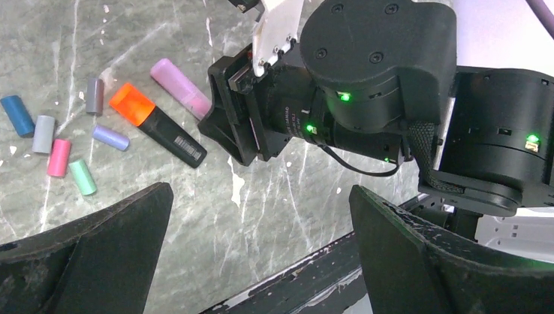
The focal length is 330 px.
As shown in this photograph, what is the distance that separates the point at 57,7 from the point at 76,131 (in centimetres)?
10.6

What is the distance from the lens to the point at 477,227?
0.485 metres

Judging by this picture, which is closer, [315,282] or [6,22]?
[6,22]

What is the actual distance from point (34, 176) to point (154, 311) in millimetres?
174

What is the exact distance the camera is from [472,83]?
197mm

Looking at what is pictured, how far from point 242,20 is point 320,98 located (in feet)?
0.661

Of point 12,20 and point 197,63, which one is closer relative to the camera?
point 12,20

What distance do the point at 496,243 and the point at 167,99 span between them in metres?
0.463

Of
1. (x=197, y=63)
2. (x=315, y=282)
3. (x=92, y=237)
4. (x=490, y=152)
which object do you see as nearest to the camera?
(x=92, y=237)

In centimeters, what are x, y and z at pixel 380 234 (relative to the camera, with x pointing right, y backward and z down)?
(3.4, -10.7, 2.5)

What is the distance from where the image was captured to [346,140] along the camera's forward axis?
9.09 inches

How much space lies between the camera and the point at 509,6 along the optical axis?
66.8 cm

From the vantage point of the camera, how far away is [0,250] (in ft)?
0.243

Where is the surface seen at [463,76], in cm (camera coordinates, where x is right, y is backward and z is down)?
(11.9, -20.5, -5.1)

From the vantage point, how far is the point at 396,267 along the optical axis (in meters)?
0.094

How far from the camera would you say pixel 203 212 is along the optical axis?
358 mm

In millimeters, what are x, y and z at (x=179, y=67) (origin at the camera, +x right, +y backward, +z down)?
(-101, -333, -93)

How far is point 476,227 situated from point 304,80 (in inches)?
16.09

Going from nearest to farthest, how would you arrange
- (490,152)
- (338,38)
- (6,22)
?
1. (338,38)
2. (490,152)
3. (6,22)

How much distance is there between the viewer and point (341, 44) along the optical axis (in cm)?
15.4

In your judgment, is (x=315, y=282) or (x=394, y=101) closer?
(x=394, y=101)

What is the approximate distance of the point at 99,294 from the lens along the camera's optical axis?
8.8cm

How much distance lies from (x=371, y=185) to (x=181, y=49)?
367 mm
